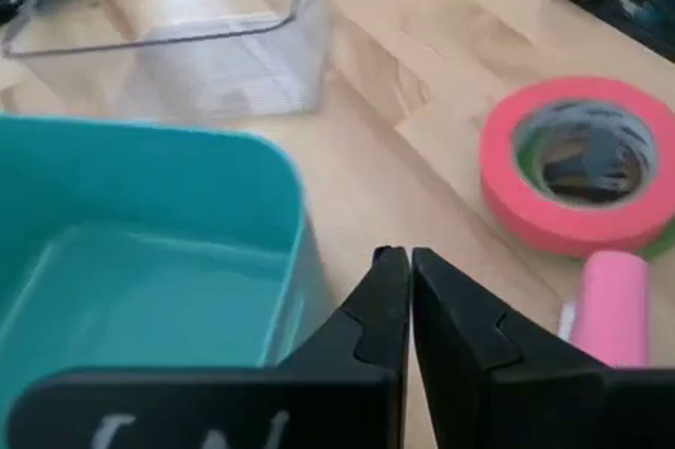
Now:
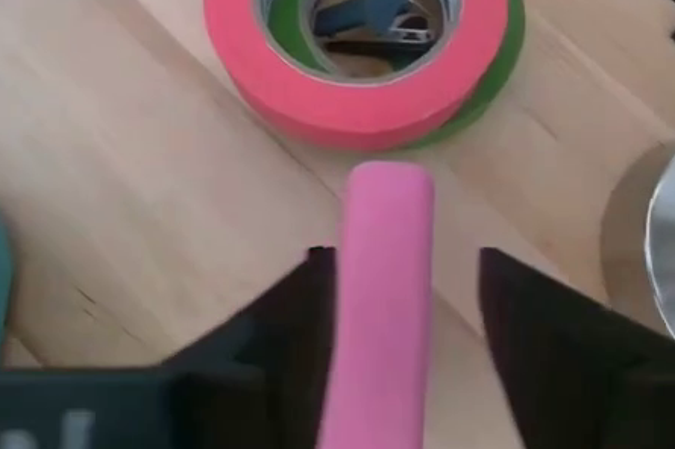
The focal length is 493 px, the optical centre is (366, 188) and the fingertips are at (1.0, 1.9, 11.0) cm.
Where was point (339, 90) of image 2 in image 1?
[569, 211]
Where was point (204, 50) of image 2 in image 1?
[460, 184]
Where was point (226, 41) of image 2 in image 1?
[493, 174]
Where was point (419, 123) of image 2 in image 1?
[629, 239]
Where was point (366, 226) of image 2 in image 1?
[603, 290]
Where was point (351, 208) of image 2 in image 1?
[589, 279]
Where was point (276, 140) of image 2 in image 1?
[509, 249]
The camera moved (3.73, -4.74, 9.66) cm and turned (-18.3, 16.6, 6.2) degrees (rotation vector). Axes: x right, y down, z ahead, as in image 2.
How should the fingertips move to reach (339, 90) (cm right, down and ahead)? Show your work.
Same point in image 1: (569, 211)
Lens distortion: small
With the camera's turn undone = (569, 211) rotated by (18.3, -16.6, -6.2) degrees = (413, 39)
Disparity in x = 413 - 339 = 74 px
Pixels from centre = 413 - 366 = 47 px
Depth = (focal length * move right - pixels from centre * move ahead) / disparity = (493 * 3.73 - 47 * 9.66) / 74 = (1838.89 - 454.02) / 74 = 1384.87 / 74 = 18.7 cm
Right of the camera = (x - centre x) * depth / focal length = (339 - 366) * 18.7 / 493 = -1.0 cm
Down from the camera = (y - centre y) * depth / focal length = (90 - 188) * 18.7 / 493 = -3.7 cm
Offset = (right, down, depth) - fingertips = (-1.0, -3.7, 18.7) - (1.0, 1.9, 11.0) = (-2.0, -5.6, 7.7) cm
If I closed now, would that point be between the fingertips? no
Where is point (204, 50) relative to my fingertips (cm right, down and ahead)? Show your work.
Same point in image 1: (460, 184)
Lens distortion: small
With the camera's turn undone = (460, 184) rotated by (18.3, -16.6, -6.2) degrees = (306, 18)
Disparity in x = 306 - 204 = 102 px
Pixels from centre = 306 - 366 = -60 px
Depth = (focal length * move right - pixels from centre * move ahead) / disparity = (493 * 3.73 - (-60) * 9.66) / 102 = (1838.89 - (-579.6)) / 102 = 2418.49 / 102 = 23.7 cm
Right of the camera = (x - centre x) * depth / focal length = (204 - 366) * 23.7 / 493 = -7.8 cm
Down from the camera = (y - centre y) * depth / focal length = (50 - 188) * 23.7 / 493 = -6.6 cm
Offset = (right, down, depth) - fingertips = (-7.8, -6.6, 23.7) - (1.0, 1.9, 11.0) = (-8.8, -8.5, 12.7) cm
If I closed now, would that point be between the fingertips? no
